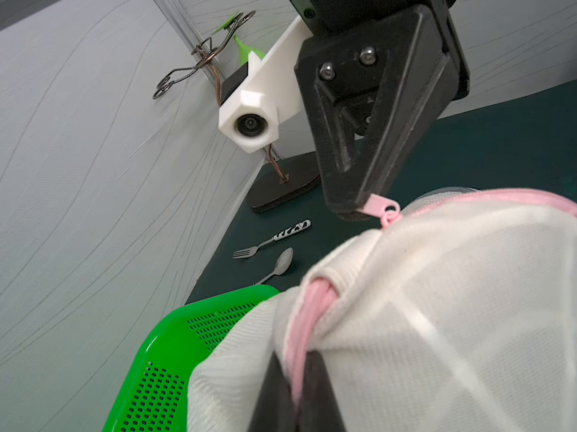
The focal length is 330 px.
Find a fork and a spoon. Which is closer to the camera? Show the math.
Fork: pixel (246, 252), depth ≈ 67.6 cm
Spoon: pixel (285, 259), depth ≈ 58.4 cm
Compare the depths: 58.4 < 67.6
Closer to the camera: spoon
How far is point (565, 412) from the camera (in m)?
0.107
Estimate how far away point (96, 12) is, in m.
0.638
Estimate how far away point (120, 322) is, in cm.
59.8
